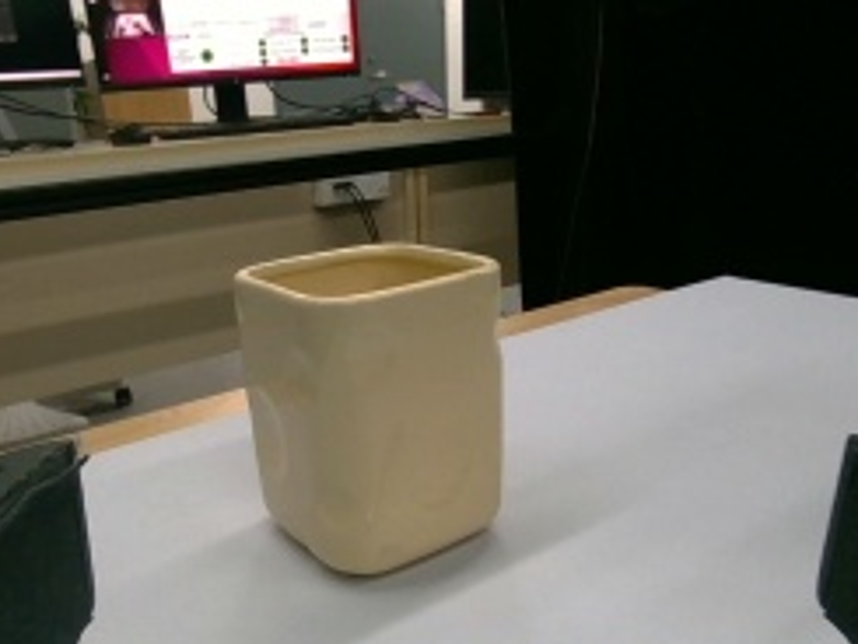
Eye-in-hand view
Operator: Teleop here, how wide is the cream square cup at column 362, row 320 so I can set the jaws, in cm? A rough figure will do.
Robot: 10 centimetres.
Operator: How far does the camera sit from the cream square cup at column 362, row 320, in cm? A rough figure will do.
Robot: 24 centimetres.
